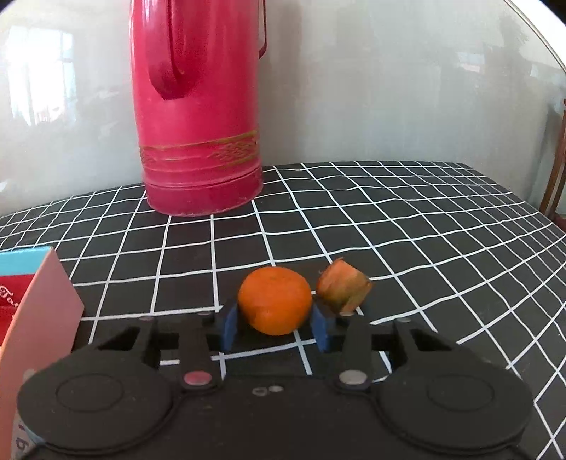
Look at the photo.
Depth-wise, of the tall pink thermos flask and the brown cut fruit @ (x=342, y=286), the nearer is the brown cut fruit.
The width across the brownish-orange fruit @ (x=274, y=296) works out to 3.9cm.
